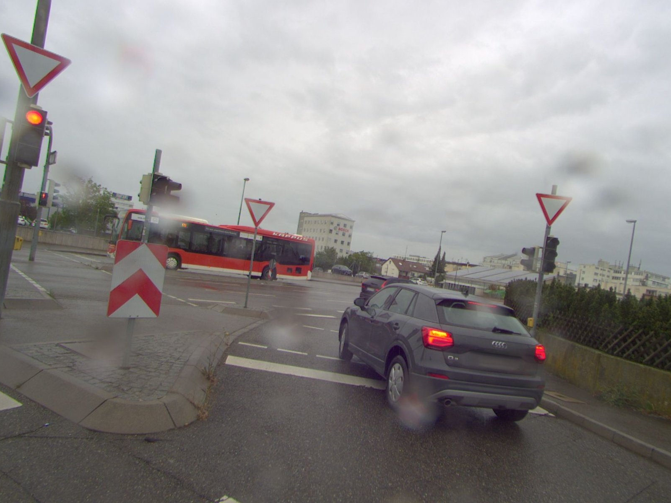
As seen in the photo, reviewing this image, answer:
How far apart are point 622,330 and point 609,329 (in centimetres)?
64

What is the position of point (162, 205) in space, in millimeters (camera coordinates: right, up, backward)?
(-3428, 881, -8508)

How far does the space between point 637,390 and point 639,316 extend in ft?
4.06

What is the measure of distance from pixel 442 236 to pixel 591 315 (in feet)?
151

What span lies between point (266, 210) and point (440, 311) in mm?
7703

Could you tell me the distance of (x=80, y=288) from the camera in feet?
13.2

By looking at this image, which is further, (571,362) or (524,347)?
(571,362)

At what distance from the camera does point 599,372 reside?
753 cm

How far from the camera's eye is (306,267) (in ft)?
93.8

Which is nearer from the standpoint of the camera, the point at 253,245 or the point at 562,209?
the point at 562,209

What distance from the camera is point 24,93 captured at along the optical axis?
6418 millimetres

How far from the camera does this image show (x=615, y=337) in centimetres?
738

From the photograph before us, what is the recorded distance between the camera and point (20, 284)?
35.4 ft

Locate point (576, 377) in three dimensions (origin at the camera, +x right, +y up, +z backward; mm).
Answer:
(4973, -2498, -8201)

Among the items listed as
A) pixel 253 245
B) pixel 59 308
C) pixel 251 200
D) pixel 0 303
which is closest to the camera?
pixel 0 303

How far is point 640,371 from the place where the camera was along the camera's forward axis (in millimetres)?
6759

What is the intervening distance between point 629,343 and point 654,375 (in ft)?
2.37

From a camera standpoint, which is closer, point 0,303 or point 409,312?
point 409,312

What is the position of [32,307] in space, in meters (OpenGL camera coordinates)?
(-5.43, -0.98, -7.75)

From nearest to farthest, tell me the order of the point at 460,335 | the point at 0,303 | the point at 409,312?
the point at 460,335
the point at 409,312
the point at 0,303

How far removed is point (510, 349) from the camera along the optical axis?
4.34 metres

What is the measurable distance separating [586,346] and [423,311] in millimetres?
5461

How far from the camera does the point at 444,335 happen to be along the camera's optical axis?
439 cm
